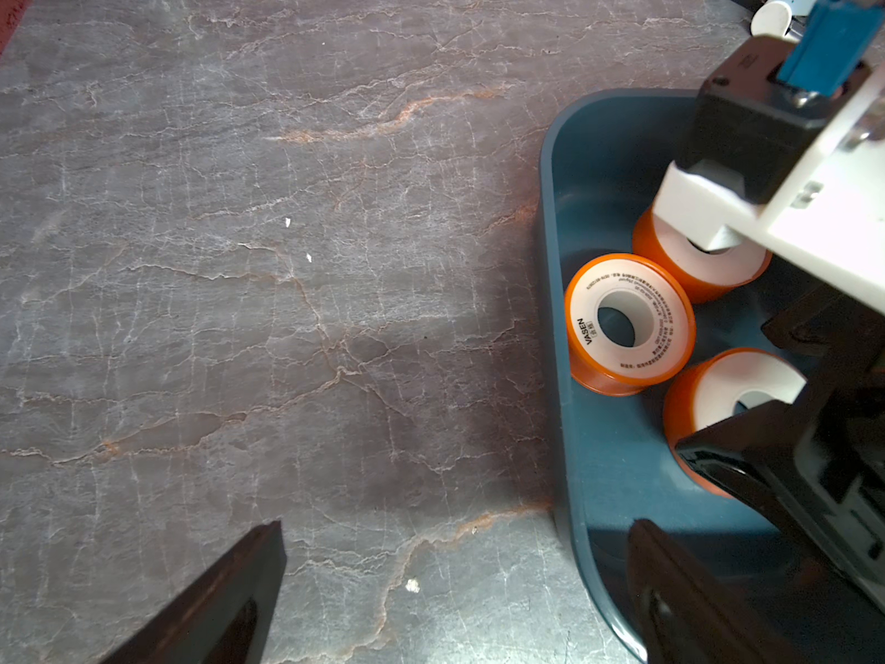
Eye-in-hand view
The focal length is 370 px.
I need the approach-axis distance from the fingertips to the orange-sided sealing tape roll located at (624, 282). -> 13.2 cm more.
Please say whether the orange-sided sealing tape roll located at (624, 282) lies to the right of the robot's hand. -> yes
